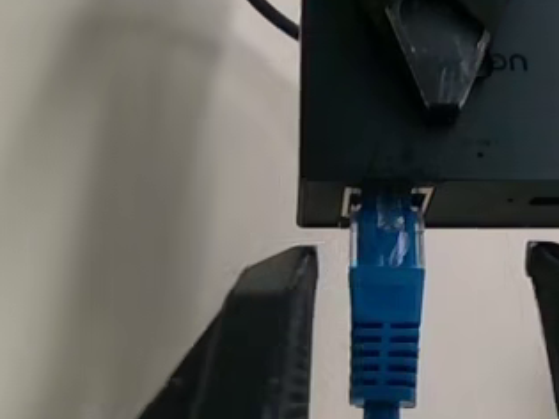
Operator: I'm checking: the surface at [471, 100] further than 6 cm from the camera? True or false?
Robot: true
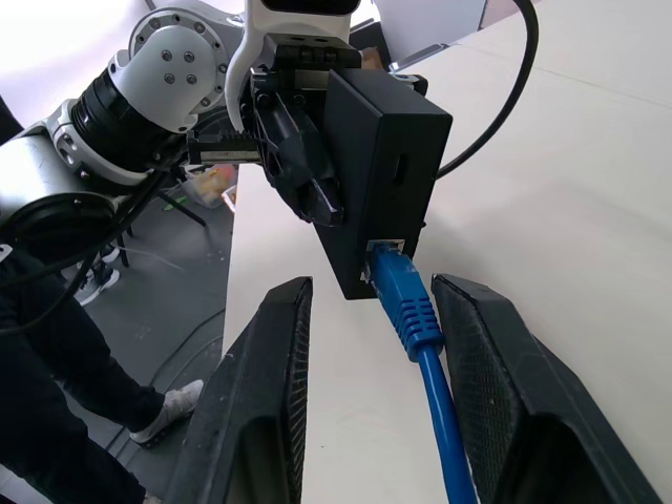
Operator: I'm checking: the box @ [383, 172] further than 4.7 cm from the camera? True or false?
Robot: true
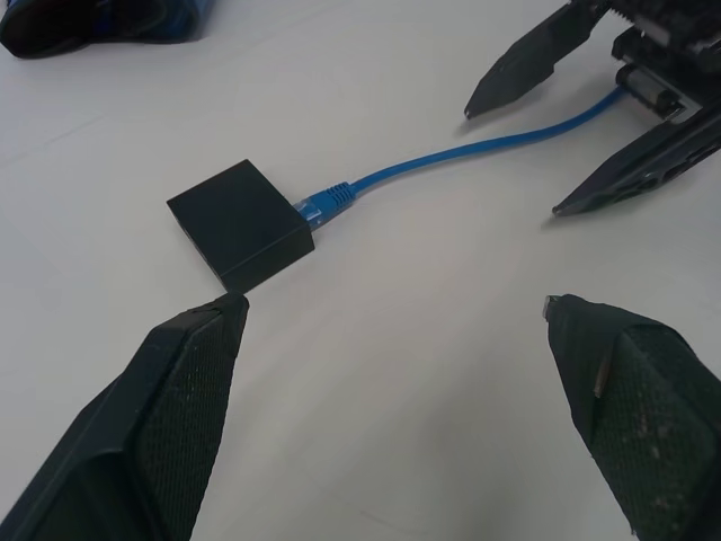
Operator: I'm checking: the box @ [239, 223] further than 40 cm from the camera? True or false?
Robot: false
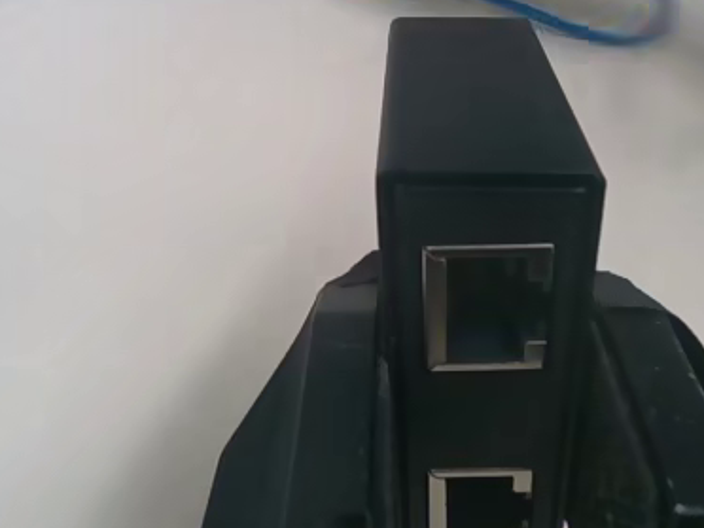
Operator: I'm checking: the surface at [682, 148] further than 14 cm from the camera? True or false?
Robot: true
